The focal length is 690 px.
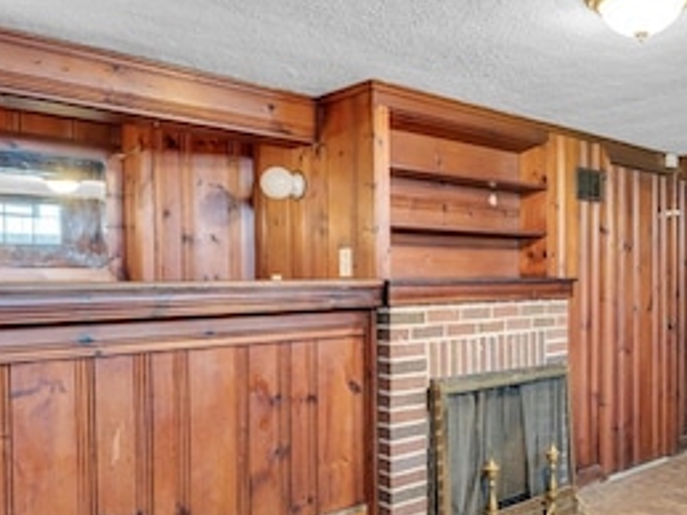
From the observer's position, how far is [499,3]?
2266 mm

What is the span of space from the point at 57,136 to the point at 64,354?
1205 mm

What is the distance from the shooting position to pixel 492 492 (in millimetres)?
3223

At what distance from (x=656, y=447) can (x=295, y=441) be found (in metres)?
2.79

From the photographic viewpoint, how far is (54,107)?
10.1 feet

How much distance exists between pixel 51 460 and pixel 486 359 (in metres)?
1.94

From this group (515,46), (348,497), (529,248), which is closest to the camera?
(515,46)

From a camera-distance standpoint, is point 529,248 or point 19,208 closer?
point 19,208

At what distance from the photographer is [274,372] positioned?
9.92 feet

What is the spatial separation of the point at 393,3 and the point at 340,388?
5.53 ft

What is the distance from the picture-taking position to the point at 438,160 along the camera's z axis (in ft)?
12.5

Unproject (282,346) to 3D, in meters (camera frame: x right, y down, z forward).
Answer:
(-0.22, 0.38, 3.04)

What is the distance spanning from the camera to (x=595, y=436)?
4079 mm

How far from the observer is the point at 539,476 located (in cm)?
350

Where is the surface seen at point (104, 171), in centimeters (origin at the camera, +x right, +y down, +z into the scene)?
(-104, -39, 347)

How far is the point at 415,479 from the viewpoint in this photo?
10.4 feet

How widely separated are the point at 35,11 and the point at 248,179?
4.55ft

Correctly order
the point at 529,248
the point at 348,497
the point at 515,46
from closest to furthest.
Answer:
the point at 515,46 → the point at 348,497 → the point at 529,248

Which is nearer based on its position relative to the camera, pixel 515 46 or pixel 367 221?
pixel 515 46

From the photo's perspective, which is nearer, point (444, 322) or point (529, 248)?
point (444, 322)

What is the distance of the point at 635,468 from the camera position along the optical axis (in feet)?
14.1

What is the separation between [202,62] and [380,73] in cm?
75

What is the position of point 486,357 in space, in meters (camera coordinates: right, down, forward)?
(0.76, 0.51, 3.46)
